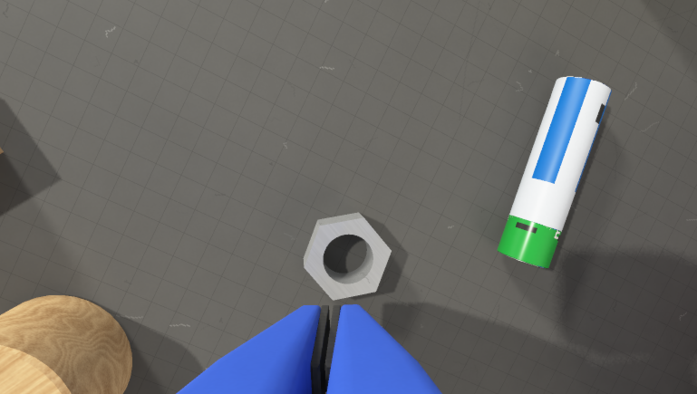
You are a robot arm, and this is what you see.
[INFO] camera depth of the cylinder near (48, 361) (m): 0.12
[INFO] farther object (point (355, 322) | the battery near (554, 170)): battery near (554, 170)
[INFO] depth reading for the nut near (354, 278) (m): 0.16
